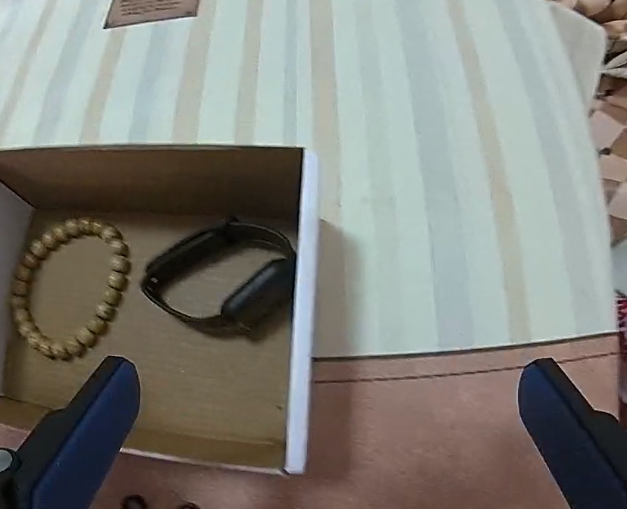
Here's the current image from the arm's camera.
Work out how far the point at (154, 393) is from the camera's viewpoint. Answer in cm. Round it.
I'd estimate 22 cm.

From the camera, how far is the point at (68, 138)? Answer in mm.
About 265 mm.

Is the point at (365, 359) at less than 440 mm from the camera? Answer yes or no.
yes

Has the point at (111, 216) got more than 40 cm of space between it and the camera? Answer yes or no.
no

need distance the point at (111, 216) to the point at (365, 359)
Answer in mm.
Looks like 156 mm.

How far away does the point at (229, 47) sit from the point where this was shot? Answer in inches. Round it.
It's roughly 11 in from the lens.

